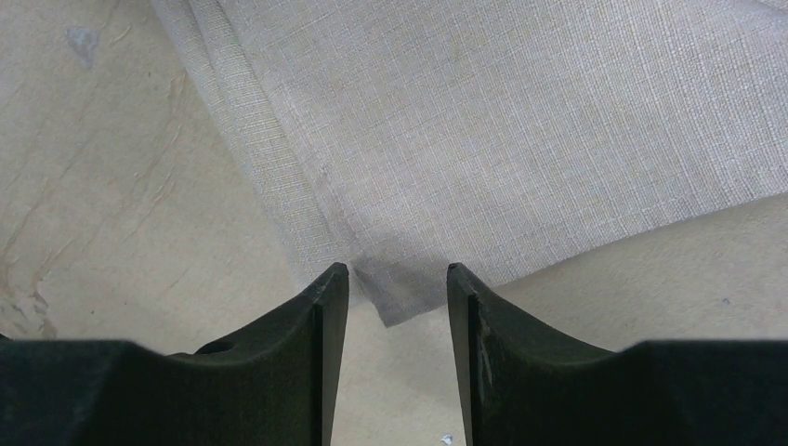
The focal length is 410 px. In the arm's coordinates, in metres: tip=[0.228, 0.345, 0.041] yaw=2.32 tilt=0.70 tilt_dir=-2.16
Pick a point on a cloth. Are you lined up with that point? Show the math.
Cloth: pixel (485, 134)
Spot straight below the gripper: (409, 251)
Offset right in the picture ≈ 0.030 m
Offset up in the picture ≈ 0.050 m
Picture right, in the arm's axes = (cos(yaw), sin(yaw)) = (cos(2.32), sin(2.32)) = (-0.681, 0.732)
Picture up, in the arm's axes = (-sin(yaw), cos(yaw)) = (-0.732, -0.681)
Move = offset right * picture right + offset up * picture up = 0.030 * (-0.681, 0.732) + 0.050 * (-0.732, -0.681) = (-0.057, -0.012) m
New position = tip + move = (0.228, 0.345) + (-0.057, -0.012) = (0.171, 0.333) m
Distance to move = sqrt((-0.057)^2 + (-0.012)^2) = 0.058 m
Lined up (within 0.02 m)? 0.058 >= 0.02, so no
